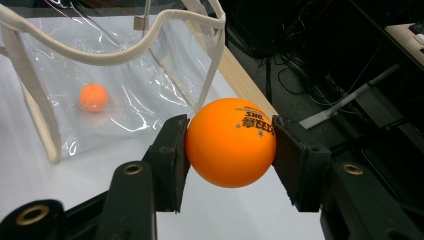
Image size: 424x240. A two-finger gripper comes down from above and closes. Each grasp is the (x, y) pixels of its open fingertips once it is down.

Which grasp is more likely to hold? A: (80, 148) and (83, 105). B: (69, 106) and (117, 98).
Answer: B

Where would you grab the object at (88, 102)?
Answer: [[72, 103], [115, 100]]

